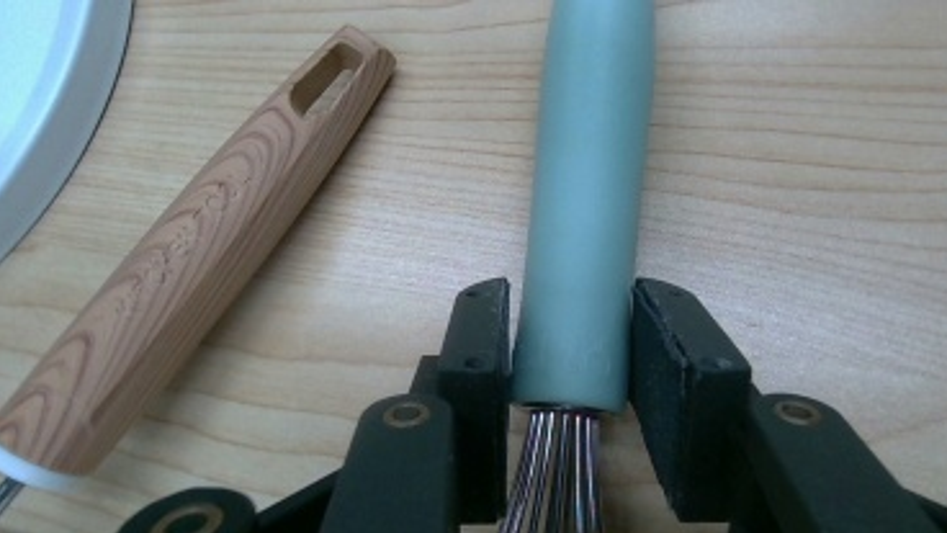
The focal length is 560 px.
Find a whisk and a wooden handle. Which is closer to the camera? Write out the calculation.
Whisk: pixel (598, 57), depth ~ 9.6 cm
Wooden handle: pixel (137, 330), depth ~ 11.6 cm
Depths: 9.6 < 11.6
Closer to the camera: whisk
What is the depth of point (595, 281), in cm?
9.0
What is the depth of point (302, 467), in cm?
12.8
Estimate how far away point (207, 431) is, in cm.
13.4
